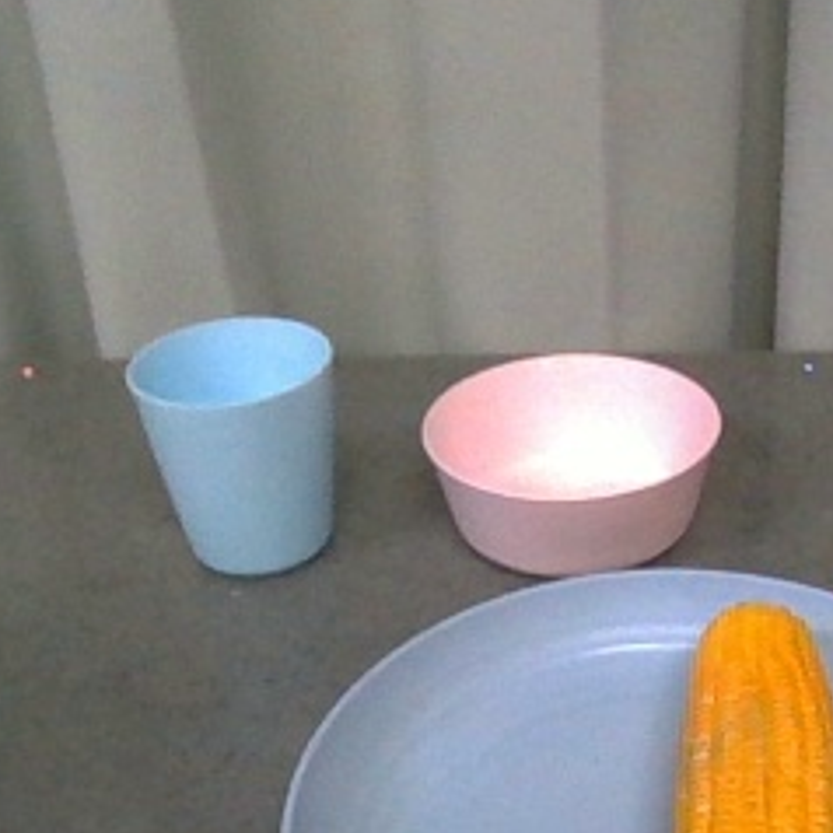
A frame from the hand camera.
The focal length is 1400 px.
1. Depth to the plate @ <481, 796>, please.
43.3 cm or so.
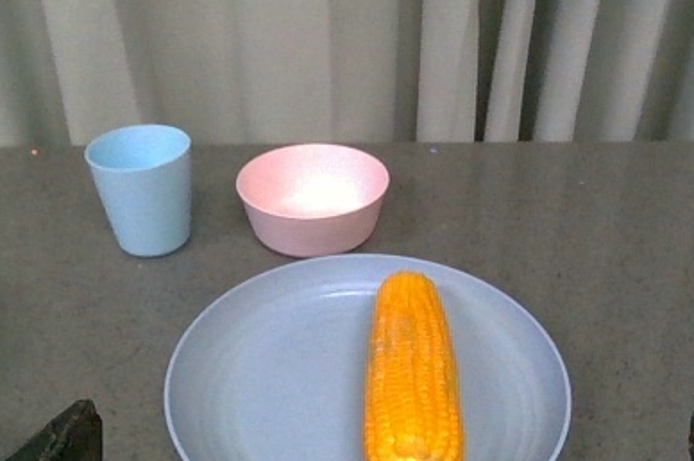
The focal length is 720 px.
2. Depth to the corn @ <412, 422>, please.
34.0 cm or so.
